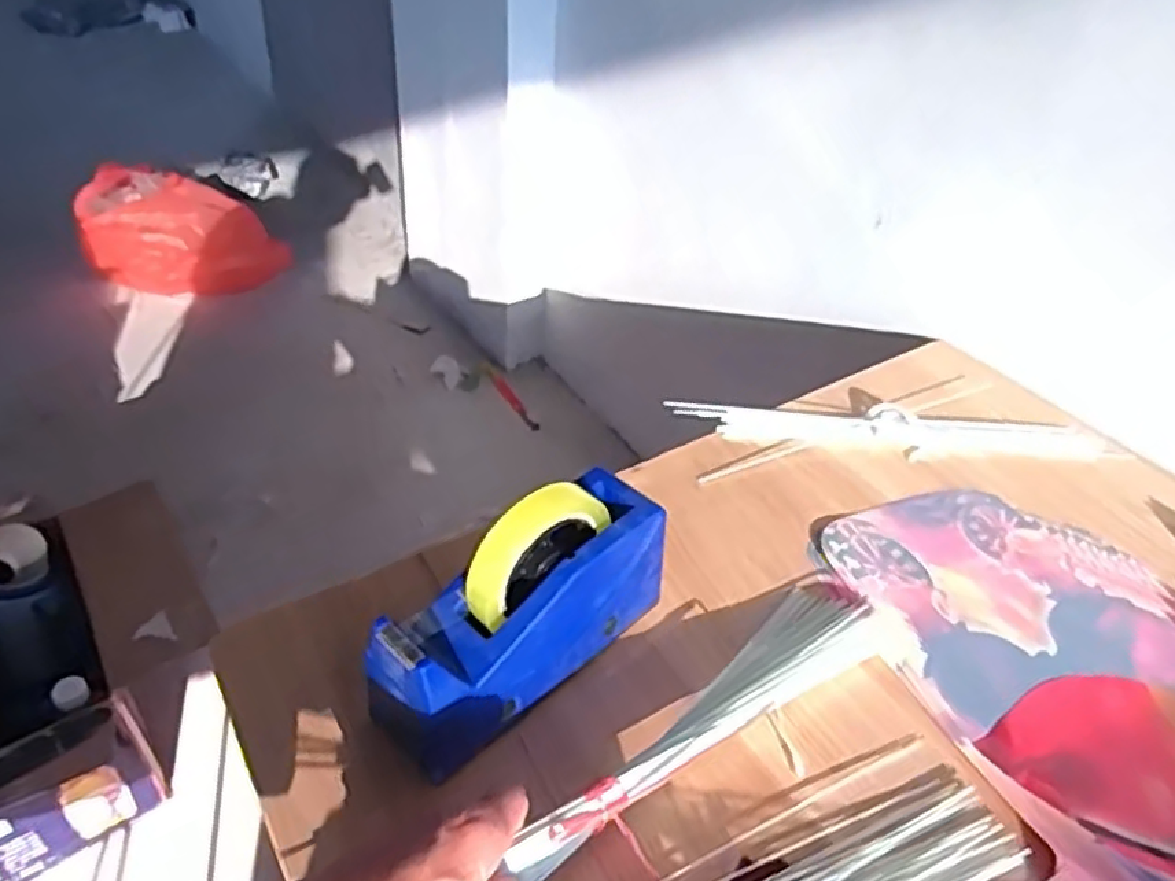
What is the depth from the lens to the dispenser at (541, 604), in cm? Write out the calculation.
Edge pixels: (382, 728), (653, 500)
Physical size across the view ≈ 22.1 cm
Apparent size = √((653 − 382)² + (728 − 500)²) = 354 px
Focal length ≈ 830 px
Depth = focal length × physical size ÷ apparent size = 830 × 22.1 ÷ 354 = 51.8 cm
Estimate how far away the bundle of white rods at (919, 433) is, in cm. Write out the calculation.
Edge pixels: (667, 409), (1121, 453)
Physical size across the view ≈ 41.8 cm
Apparent size = √((1121 − 667)² + (453 − 409)²) = 456 px
Depth = focal length × physical size ÷ apparent size = 830 × 41.8 ÷ 456 = 76.1 cm
